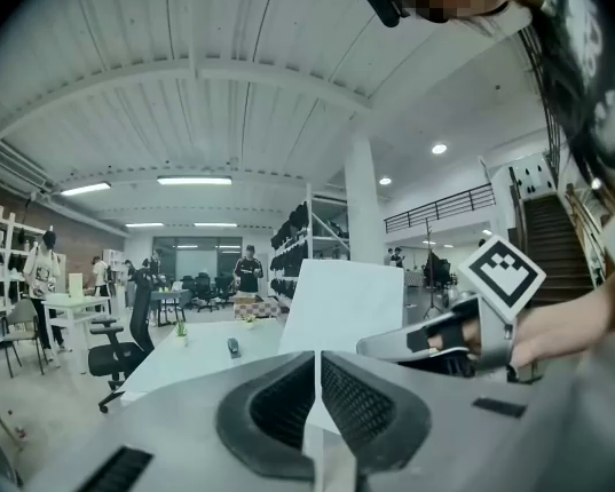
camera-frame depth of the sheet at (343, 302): 0.2 meters.
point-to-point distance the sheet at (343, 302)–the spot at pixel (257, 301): 2.6 meters.
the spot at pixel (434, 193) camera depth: 5.6 meters.
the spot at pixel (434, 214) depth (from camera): 5.8 meters.
